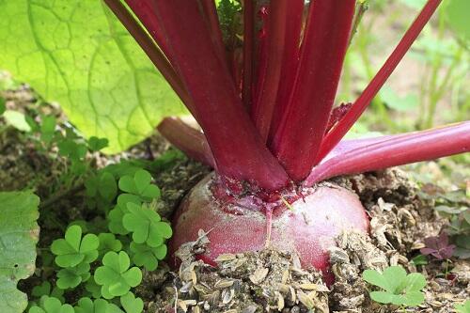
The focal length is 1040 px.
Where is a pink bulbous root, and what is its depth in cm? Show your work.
Pixel: (284, 228)
Edge pixels: (173, 221), (367, 223)
Apparent span = √((367 − 173)² + (223 − 221)²) = 194 px
Real span ≈ 7.3 cm
Depth = focal length × real span ÷ apparent span = 1040 × 7.3 ÷ 194 = 39.1 cm
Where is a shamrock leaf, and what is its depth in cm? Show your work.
Pixel: (396, 286)
Edge pixels: (363, 277), (423, 293)
Apparent span = √((423 − 363)² + (293 − 277)²) = 62 px
Real span ≈ 2.3 cm
Depth = focal length × real span ÷ apparent span = 1040 × 2.3 ÷ 62 = 38.6 cm
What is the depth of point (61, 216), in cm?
46.7
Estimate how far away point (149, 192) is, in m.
0.416
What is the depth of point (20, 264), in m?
0.388
